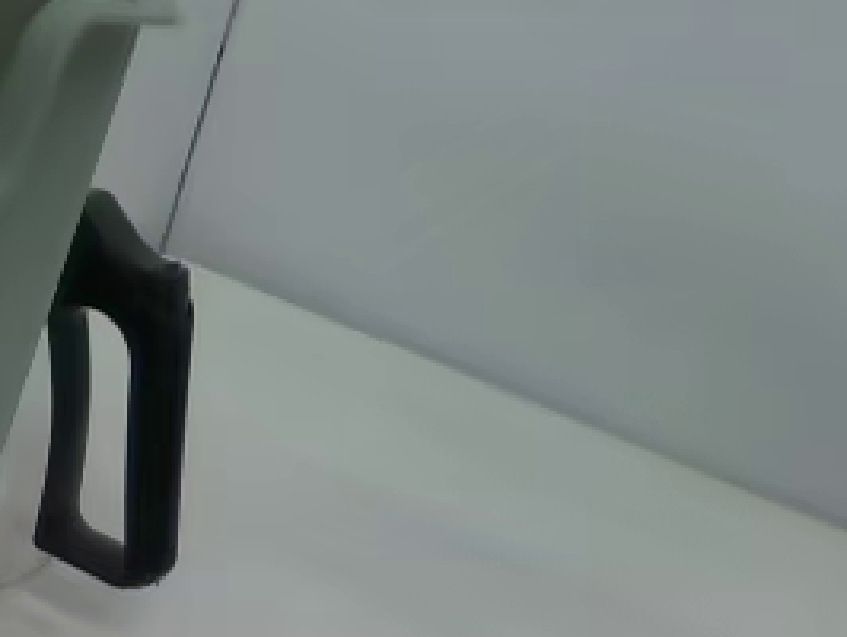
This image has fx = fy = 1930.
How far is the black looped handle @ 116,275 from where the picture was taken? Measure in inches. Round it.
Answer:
Approx. 20 in.
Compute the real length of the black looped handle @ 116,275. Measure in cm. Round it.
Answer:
Approx. 10 cm.
